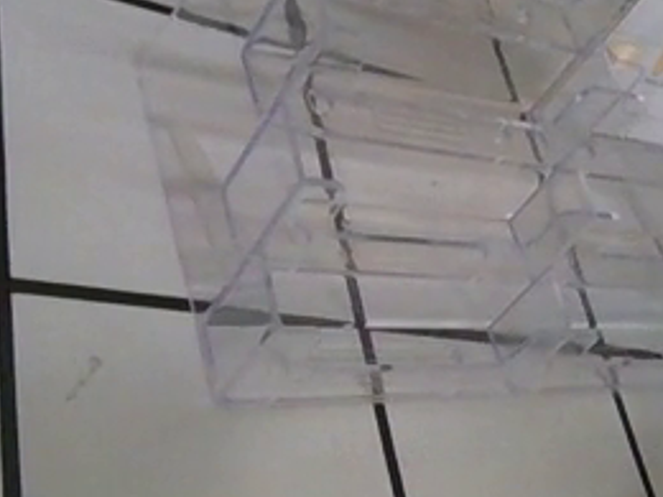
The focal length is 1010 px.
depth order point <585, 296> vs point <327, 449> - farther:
Point <585, 296>
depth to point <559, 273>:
0.342 meters
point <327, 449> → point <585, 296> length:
0.133 meters
